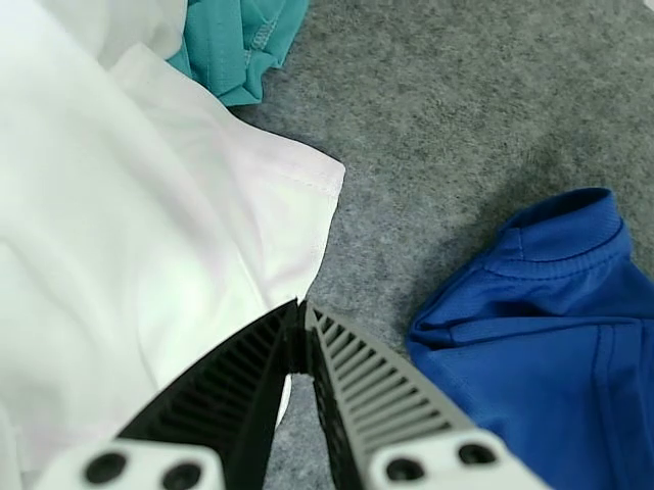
The distance between the camera and the teal shirt at 240,46 comes out to 174 mm.
The distance of the teal shirt at 240,46 from the surface at 395,313 is about 124 mm.
The surface at 428,194 appears at a camera distance of 203 mm.
In the real scene, the surface at 617,216 and the surface at 428,194 are separated by 74 mm, point to point.
From the viewpoint of this photo, the surface at 600,311 is 187 mm away.
The distance of the surface at 420,129 from the surface at 600,311 is about 104 mm.
